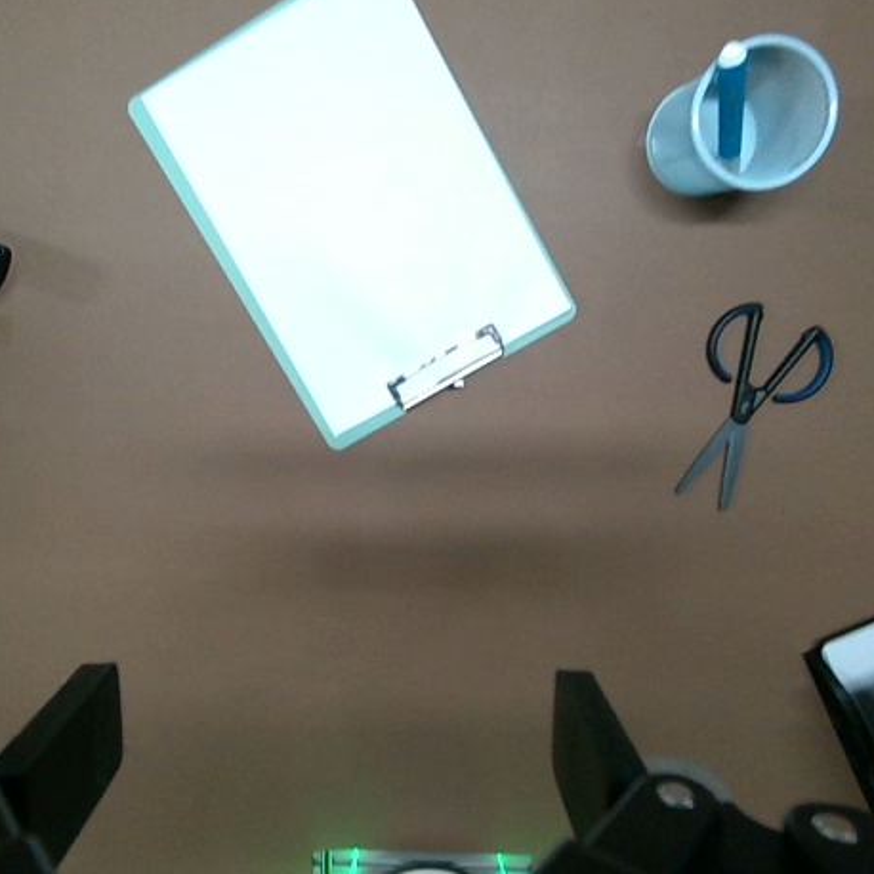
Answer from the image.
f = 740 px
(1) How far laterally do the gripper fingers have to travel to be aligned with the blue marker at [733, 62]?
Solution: Something like 21.4 centimeters to the right.
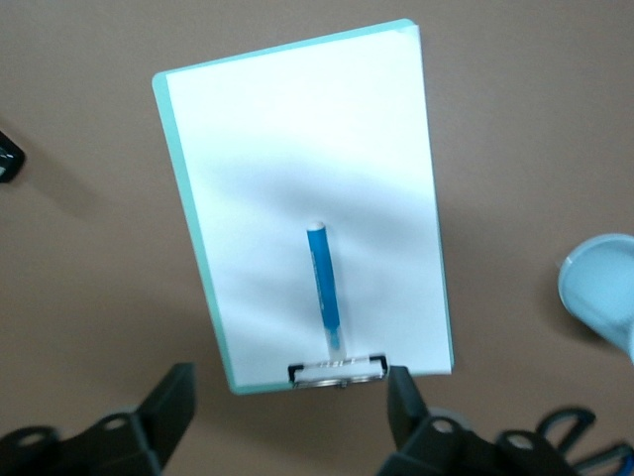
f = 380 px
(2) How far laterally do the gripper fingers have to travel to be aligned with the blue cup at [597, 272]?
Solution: Something like 22.8 centimeters to the right.
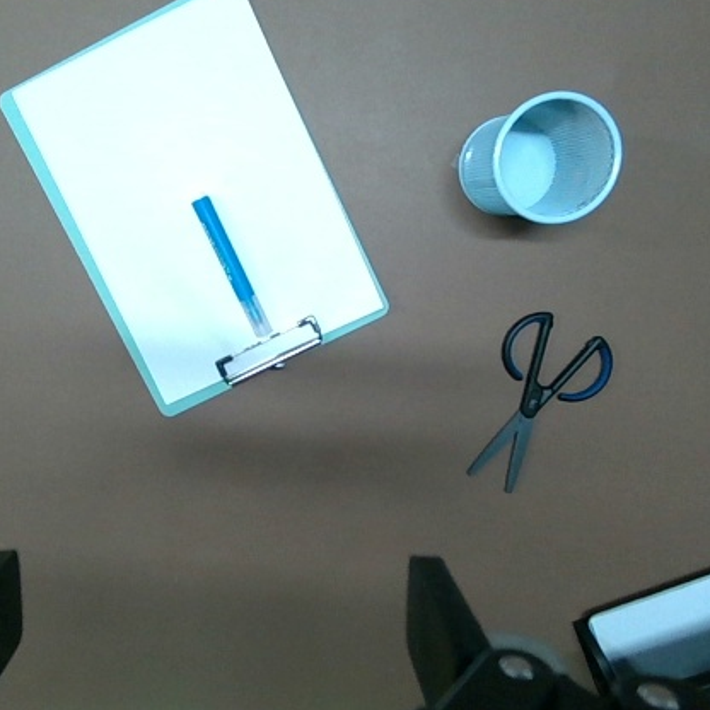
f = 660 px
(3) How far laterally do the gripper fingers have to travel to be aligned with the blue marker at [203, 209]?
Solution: Something like 3.5 centimeters to the left.
